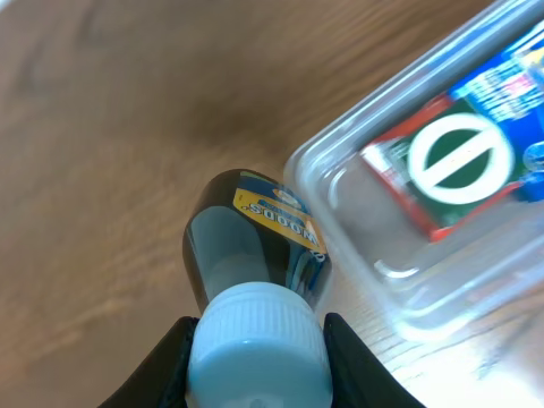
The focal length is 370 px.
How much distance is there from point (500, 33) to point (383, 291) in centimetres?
22.3

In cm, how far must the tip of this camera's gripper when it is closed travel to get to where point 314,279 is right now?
2.9

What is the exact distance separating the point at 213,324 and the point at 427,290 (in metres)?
0.263

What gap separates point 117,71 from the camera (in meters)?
0.358

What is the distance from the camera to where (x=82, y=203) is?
35.3cm

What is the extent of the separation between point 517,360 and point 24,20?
22.12 inches

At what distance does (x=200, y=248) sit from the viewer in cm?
11.6

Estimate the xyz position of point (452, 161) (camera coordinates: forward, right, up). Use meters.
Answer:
(0.238, 0.113, 0.027)

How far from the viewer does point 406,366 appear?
0.297 m

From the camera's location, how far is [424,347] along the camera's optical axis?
296 mm

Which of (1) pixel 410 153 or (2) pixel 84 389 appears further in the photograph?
(2) pixel 84 389

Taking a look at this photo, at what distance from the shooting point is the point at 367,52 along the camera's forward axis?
1.049 ft

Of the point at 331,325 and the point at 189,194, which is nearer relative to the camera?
the point at 331,325

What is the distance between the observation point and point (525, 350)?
0.939ft

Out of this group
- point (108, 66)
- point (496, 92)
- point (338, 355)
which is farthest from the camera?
point (108, 66)

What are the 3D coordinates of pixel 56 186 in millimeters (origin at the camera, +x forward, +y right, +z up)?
(360, -219, 18)

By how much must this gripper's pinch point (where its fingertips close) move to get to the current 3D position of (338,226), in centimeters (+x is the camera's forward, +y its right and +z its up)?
(21.7, 6.2, 1.5)

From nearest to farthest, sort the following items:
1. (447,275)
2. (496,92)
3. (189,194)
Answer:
(496,92), (447,275), (189,194)

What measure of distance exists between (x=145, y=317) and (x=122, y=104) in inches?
8.13

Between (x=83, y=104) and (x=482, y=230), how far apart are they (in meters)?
0.381

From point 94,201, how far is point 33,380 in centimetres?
18.8

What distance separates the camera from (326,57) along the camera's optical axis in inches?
12.81

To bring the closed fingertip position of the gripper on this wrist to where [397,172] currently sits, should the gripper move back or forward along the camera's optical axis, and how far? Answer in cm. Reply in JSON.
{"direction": "forward", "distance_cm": 15.4}

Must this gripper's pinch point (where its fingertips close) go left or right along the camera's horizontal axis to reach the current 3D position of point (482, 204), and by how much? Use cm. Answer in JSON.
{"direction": "right", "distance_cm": 13.6}

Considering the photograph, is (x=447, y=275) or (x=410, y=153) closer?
(x=410, y=153)

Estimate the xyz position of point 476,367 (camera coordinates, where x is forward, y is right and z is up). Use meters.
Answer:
(0.290, 0.157, -0.126)

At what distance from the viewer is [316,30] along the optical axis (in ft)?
1.078
